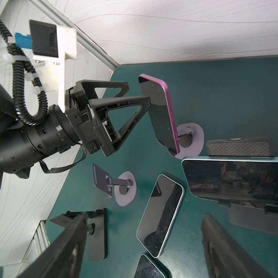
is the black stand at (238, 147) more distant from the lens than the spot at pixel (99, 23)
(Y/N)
N

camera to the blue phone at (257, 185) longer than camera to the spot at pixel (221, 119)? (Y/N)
N

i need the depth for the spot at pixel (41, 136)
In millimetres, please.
approximately 200 millimetres

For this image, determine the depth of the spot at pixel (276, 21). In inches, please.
approximately 9.5 inches

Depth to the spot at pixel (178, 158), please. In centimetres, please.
approximately 35.9 centimetres

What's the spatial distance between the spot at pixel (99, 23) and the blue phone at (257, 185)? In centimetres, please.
approximately 56.6 centimetres

